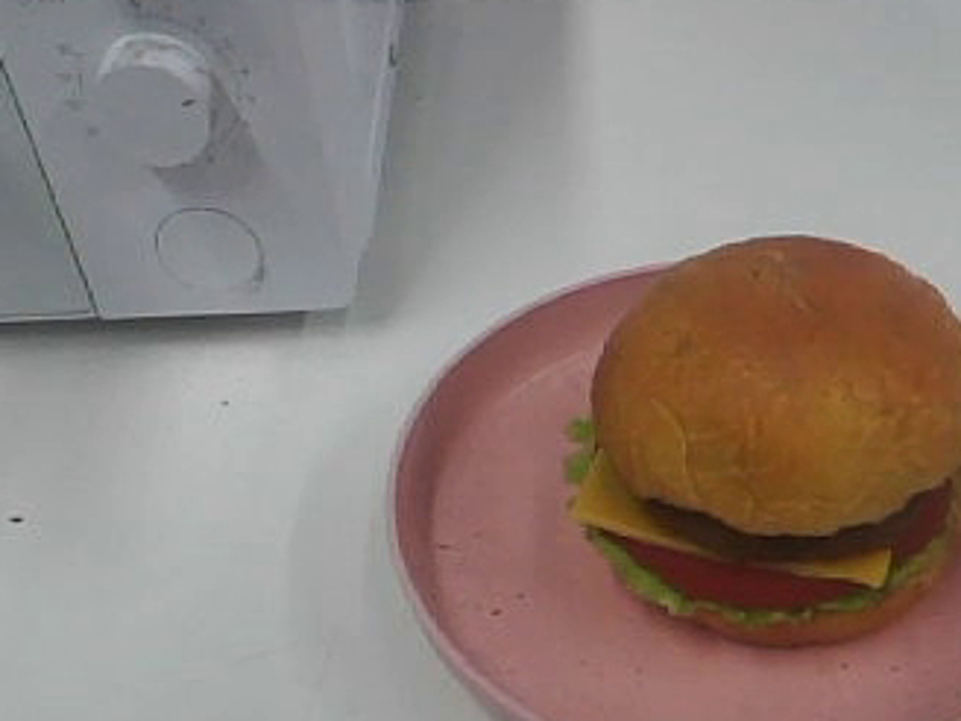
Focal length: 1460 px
Input: Any idea how wide the round white button at (209,244) is?
Output: About 34 millimetres.
